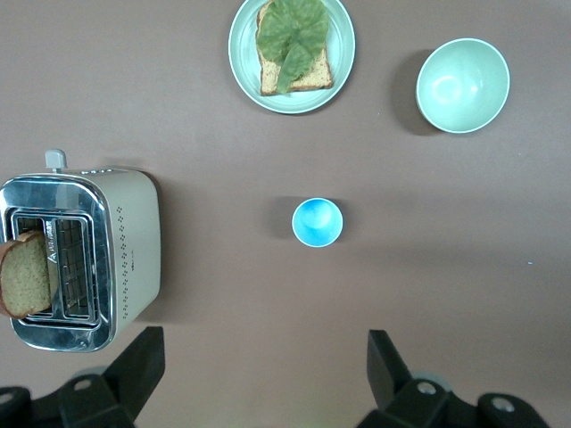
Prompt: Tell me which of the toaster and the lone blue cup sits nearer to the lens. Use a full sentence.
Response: Out of the toaster and the lone blue cup, closest to the camera is the toaster.

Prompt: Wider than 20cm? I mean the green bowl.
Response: No

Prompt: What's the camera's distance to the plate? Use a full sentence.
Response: The distance between the camera and the plate comes out to 54.9cm.

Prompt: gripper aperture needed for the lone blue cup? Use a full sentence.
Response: To grasp the lone blue cup, the gripper must open about 8.1cm.

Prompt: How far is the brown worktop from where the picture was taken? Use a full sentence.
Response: The range from the camera to the brown worktop is 59.4cm.

